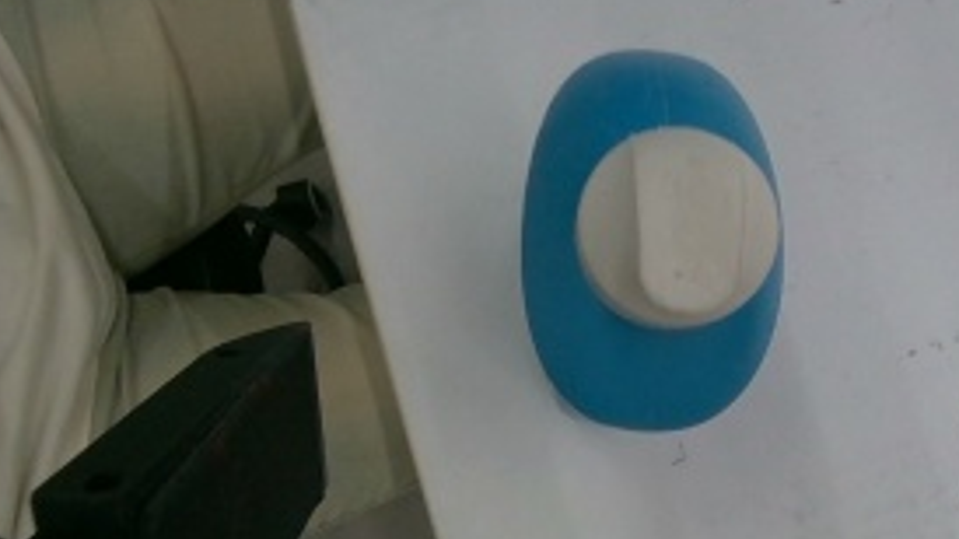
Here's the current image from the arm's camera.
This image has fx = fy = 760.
Can the hand, opened 1.9 cm, get around the white cap?
no
The white cap — depth, in centimetres?
roughly 11.4 cm
